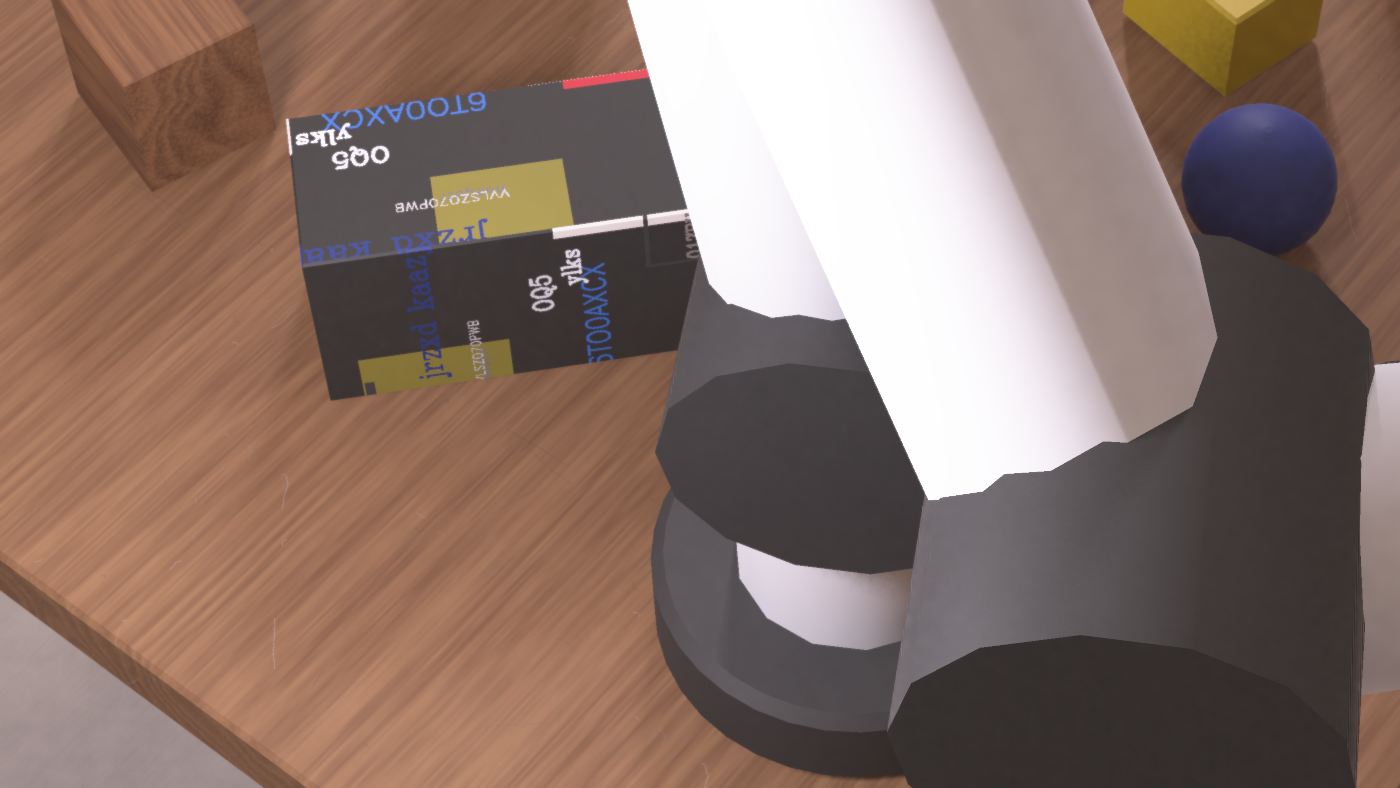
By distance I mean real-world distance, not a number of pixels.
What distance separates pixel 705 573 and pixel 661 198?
12.5 cm

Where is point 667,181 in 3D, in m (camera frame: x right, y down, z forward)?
(-0.010, -0.068, 0.981)

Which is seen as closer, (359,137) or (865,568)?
(865,568)

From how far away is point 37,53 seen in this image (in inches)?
44.20

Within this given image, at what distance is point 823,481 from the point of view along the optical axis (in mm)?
823

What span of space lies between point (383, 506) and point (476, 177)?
0.367 ft

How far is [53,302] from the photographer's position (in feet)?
3.454

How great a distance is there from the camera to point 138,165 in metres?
1.077

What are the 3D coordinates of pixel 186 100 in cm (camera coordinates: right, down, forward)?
(-17.8, -10.2, 105.8)

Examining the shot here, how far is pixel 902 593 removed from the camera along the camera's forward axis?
0.899m

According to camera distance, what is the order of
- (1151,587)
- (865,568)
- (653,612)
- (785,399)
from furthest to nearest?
(653,612) → (865,568) → (785,399) → (1151,587)

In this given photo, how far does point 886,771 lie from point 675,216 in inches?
7.44

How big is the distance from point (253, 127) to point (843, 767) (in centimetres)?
33.3

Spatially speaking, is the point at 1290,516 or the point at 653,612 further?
the point at 653,612

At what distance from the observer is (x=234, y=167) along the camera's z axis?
1087 mm

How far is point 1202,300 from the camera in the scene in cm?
63.7

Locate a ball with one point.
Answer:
[1260, 178]

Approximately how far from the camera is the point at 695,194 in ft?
2.551
